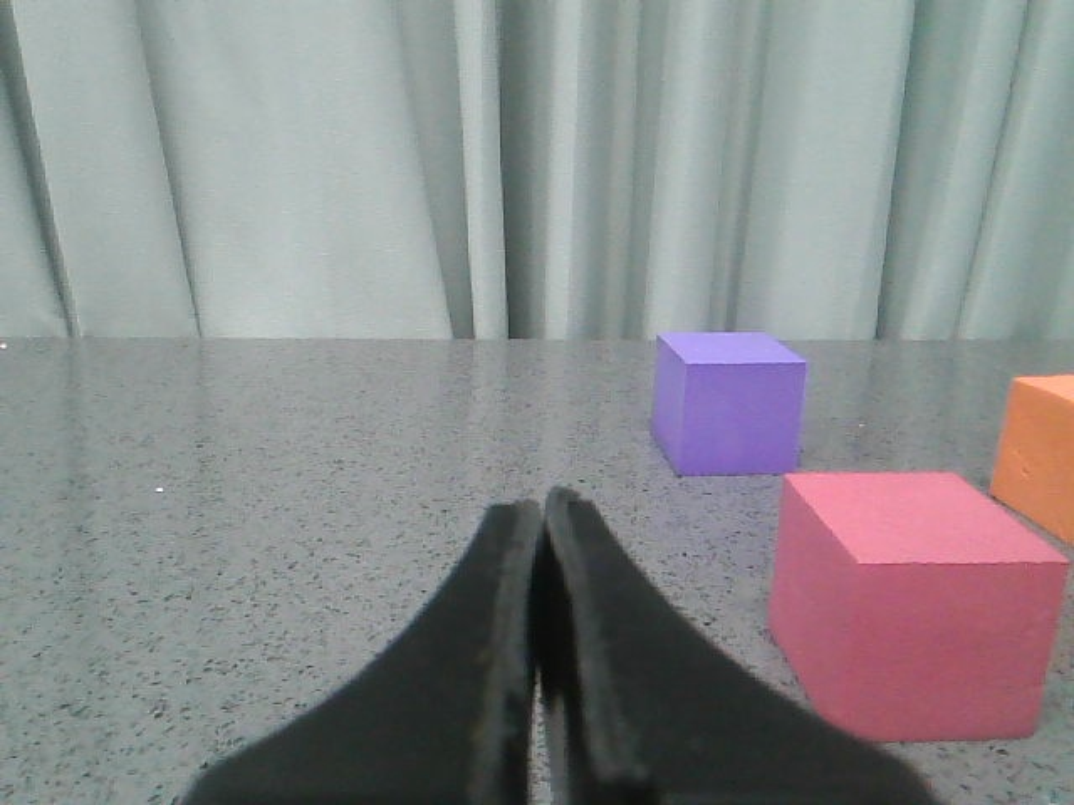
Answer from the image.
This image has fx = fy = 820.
Prompt: depth check: the purple cube at column 730, row 401 vs the pink-red cube at column 915, row 601, which is farther
Response: the purple cube

Prompt: Width of the purple cube at column 730, row 401 please. A rough figure will do.
Response: ~8 centimeters

Prompt: Depth of the orange cube at column 1041, row 455 from the viewer? A rough figure will do.
Response: ~37 centimeters

